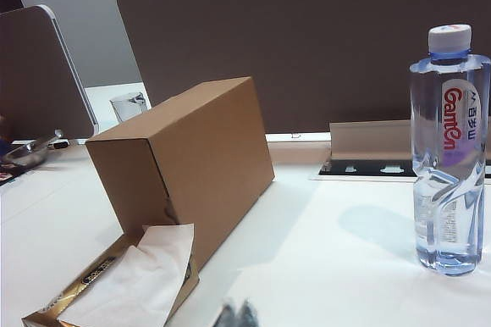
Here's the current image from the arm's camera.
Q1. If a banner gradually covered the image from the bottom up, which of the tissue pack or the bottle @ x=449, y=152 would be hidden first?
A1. The tissue pack.

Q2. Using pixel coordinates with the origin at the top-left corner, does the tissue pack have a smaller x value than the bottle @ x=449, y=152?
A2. Yes.

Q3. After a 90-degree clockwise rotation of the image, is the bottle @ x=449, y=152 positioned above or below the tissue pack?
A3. Below.

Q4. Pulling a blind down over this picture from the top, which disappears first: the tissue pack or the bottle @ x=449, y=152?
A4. The bottle.

